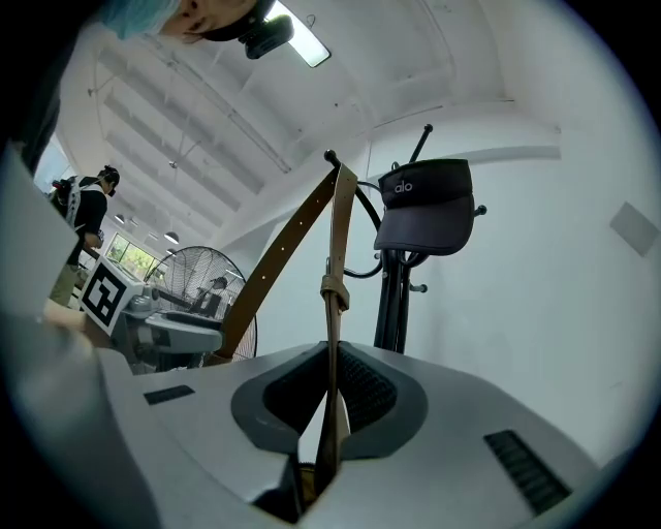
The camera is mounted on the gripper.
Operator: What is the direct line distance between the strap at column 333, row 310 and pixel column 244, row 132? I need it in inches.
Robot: 113.8 in.
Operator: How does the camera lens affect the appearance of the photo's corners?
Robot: The wide-angle lens leaves the corners dark and curved.
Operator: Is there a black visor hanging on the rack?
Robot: Yes, a black visor is hanging on the rack.
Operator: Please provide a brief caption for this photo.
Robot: Gripper holding a brown belt near a rack
